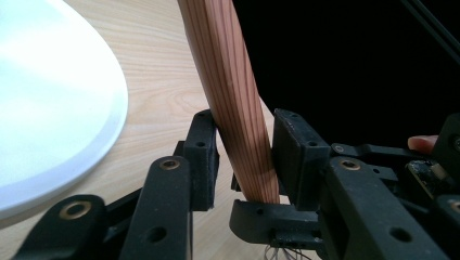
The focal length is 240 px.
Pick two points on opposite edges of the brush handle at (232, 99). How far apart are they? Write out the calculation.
Actual span ~ 2.0 cm
Edge pixels: (209, 106), (257, 93)
Apparent span = sqrt((257 - 209)**2 + (106 - 93)**2) = 50 px
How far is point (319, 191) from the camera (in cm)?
8.3
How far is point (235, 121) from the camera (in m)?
0.09
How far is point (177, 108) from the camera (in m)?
0.26
